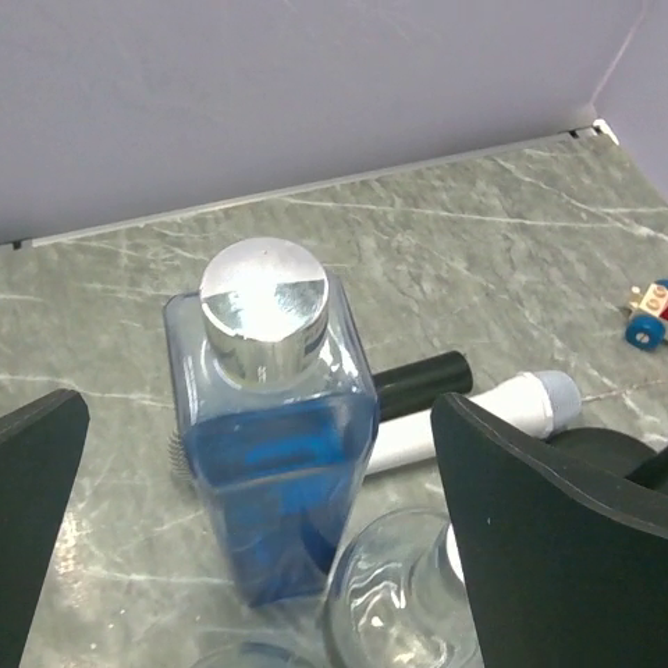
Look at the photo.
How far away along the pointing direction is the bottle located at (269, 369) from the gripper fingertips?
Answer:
14 millimeters forward.
